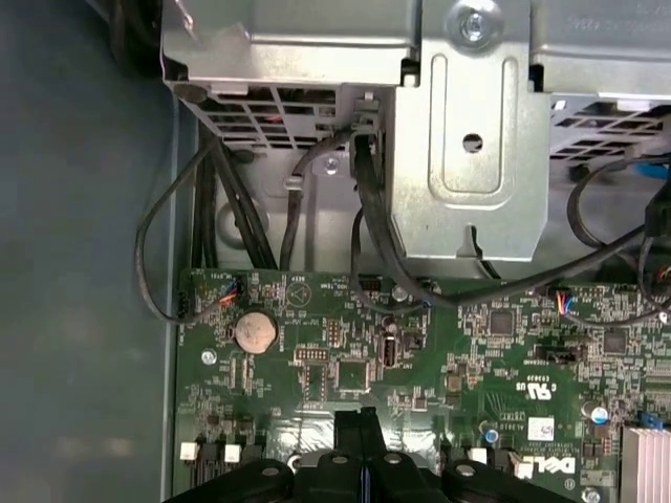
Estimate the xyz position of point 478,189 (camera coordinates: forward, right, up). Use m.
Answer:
(0.127, 0.044, 0.020)

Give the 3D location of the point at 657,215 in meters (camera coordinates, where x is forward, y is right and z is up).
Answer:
(0.159, 0.126, 0.016)

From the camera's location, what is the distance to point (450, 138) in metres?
0.13

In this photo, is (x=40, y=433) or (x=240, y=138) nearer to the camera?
(x=40, y=433)

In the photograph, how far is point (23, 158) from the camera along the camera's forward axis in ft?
0.35

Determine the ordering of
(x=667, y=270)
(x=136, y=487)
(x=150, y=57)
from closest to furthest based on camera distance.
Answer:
1. (x=150, y=57)
2. (x=136, y=487)
3. (x=667, y=270)

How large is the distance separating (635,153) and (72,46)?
0.747 feet

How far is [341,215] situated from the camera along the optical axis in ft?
0.73

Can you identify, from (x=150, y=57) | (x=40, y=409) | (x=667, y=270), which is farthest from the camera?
(x=667, y=270)

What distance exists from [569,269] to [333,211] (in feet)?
0.39

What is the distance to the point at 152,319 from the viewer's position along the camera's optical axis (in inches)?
7.34

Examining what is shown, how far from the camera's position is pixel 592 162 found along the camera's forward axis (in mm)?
215

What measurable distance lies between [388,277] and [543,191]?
0.09 m

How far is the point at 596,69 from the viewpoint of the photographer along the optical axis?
0.424ft

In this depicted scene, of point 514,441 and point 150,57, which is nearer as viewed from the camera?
point 150,57

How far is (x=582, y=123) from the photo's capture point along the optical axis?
15.9 centimetres

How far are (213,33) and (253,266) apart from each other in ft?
0.39

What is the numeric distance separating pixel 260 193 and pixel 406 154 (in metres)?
0.12

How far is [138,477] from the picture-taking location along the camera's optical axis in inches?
6.98

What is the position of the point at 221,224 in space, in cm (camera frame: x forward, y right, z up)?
(22.5, -6.0, 1.7)

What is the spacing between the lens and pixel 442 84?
127 millimetres

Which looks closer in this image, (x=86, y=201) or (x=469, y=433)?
(x=86, y=201)

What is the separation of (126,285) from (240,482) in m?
0.10
